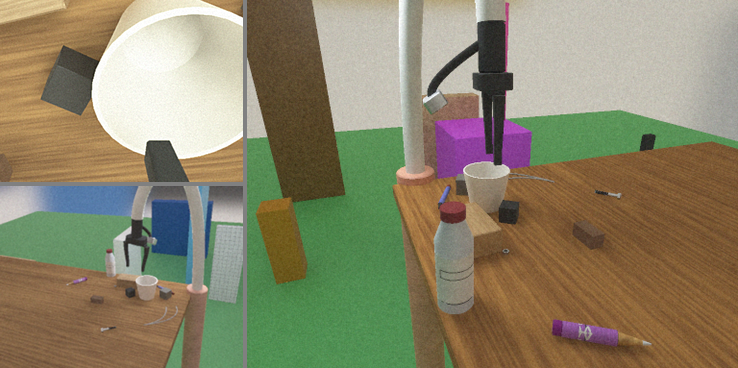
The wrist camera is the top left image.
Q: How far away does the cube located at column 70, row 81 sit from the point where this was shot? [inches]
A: 8.0in
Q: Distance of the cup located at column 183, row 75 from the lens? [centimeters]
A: 22.5cm
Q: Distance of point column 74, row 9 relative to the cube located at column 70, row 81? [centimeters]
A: 5.2cm
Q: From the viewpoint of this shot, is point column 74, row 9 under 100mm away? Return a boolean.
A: false
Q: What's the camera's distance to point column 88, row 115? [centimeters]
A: 26.2cm
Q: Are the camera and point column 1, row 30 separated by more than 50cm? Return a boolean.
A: false
